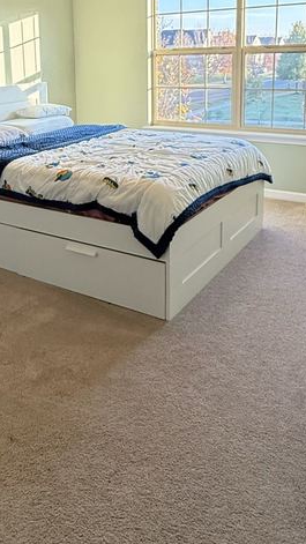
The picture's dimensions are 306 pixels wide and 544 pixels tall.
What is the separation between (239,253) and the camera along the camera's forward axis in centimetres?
369

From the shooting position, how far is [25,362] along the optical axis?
2.50 metres

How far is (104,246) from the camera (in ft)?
9.50

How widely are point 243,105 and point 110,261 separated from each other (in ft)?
8.98

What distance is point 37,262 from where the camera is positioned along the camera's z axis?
3.19m

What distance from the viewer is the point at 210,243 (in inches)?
126

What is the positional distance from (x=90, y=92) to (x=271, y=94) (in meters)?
2.05

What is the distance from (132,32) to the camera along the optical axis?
5.03 meters

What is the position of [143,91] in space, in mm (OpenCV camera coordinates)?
(-83, -1924, 5222)

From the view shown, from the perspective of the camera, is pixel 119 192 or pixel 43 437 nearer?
pixel 43 437

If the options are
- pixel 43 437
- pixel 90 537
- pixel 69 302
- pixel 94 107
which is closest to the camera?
pixel 90 537

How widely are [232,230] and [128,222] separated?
1039 millimetres

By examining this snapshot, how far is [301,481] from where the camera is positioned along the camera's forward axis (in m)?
2.00

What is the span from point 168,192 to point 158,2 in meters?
3.23

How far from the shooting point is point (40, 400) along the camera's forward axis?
2.28m

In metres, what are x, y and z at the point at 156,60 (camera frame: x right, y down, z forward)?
(0.06, -2.23, 5.10)

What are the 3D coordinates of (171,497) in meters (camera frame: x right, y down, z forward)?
(0.04, 0.69, 1.90)

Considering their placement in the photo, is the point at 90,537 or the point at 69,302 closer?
the point at 90,537

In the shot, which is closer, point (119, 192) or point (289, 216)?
point (119, 192)

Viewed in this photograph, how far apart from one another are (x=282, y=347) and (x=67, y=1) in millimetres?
4380

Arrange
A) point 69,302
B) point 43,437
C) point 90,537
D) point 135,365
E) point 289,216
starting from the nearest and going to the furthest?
point 90,537 < point 43,437 < point 135,365 < point 69,302 < point 289,216

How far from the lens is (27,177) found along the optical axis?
9.96 feet

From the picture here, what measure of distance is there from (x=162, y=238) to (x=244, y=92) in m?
2.82
